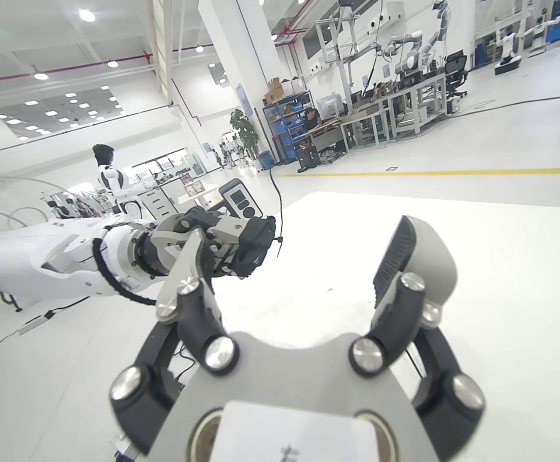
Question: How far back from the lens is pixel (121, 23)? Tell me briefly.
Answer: Seen from the camera, pixel (121, 23) lies at a depth of 185.7 in.

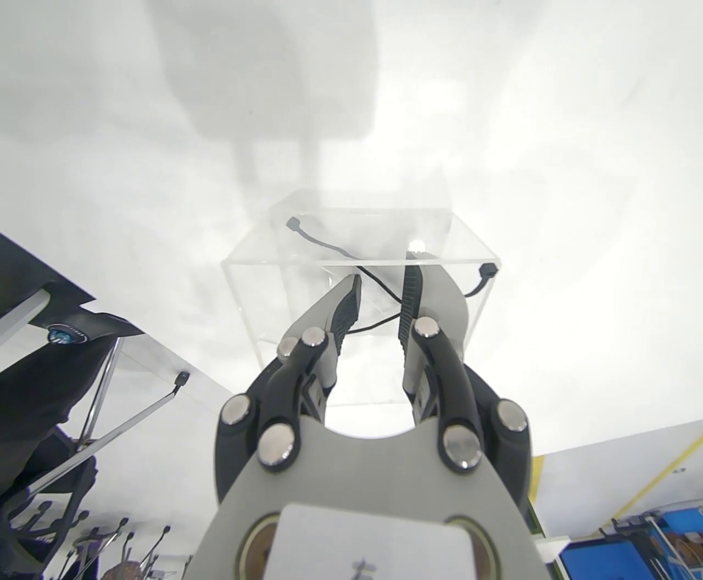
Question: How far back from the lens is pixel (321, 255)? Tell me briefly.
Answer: Seen from the camera, pixel (321, 255) lies at a depth of 5.3 in.

